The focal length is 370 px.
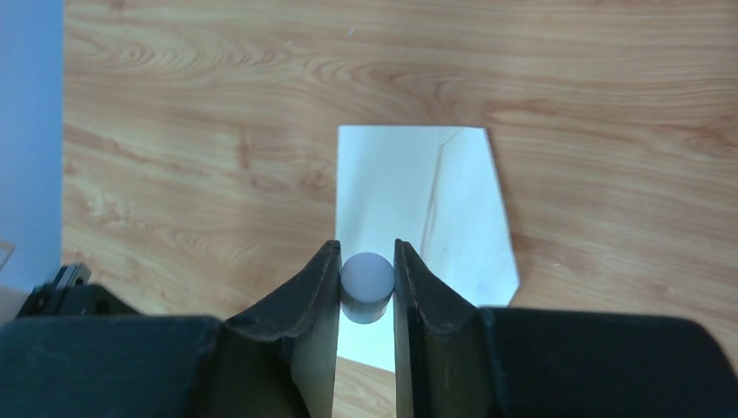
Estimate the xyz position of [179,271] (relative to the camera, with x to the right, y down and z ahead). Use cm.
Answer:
(-22.2, 7.7, 44.5)

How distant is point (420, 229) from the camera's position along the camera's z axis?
1.039 feet

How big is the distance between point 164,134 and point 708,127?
0.49m

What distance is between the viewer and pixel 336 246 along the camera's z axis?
0.458 feet

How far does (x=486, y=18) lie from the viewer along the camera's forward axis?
10.93 inches

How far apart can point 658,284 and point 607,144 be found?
0.10 metres

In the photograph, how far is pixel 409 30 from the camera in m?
0.30

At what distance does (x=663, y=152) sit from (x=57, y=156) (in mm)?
709

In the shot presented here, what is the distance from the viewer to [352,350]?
357mm

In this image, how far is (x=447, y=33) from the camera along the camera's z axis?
0.29 metres

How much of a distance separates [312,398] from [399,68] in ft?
0.92

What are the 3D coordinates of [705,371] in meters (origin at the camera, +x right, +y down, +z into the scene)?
(0.028, 0.013, 0.030)

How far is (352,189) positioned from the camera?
0.34 meters

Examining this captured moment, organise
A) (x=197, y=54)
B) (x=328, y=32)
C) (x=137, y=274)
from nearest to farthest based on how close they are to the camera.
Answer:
(x=328, y=32)
(x=197, y=54)
(x=137, y=274)

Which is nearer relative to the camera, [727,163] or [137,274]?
[727,163]

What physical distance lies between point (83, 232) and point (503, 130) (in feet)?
1.84

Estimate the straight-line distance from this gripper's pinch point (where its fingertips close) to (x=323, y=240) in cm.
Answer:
21.2

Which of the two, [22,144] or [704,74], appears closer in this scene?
[704,74]

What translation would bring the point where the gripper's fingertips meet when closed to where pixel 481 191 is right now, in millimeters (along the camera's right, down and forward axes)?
(97, -30, 143)

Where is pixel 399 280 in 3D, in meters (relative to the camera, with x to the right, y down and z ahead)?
(0.009, 0.021, 0.105)

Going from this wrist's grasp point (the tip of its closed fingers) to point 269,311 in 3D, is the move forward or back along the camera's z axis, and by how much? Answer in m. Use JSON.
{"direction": "back", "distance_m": 0.069}

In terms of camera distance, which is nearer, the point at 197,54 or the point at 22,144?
the point at 197,54

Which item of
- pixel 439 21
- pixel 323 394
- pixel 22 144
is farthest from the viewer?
pixel 22 144

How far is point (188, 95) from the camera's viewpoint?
1.340 feet

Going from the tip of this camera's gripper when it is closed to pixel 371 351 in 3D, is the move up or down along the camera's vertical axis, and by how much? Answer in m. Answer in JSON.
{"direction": "down", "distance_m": 0.117}

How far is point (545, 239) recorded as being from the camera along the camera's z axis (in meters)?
0.28

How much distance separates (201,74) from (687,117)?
0.42m
